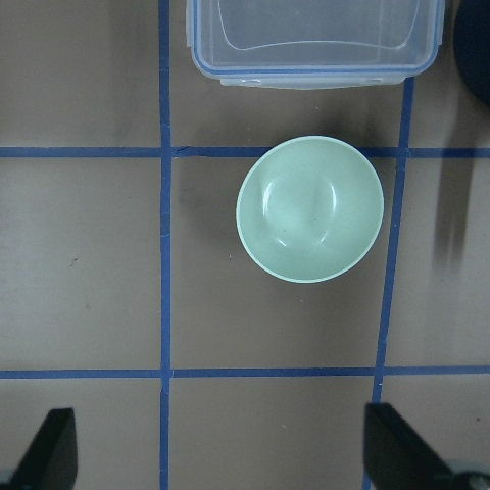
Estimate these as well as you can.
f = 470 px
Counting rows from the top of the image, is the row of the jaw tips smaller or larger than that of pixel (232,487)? smaller
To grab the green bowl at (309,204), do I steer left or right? right
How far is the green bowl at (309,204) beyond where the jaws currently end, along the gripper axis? 32.9 centimeters
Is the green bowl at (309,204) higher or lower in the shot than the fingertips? higher
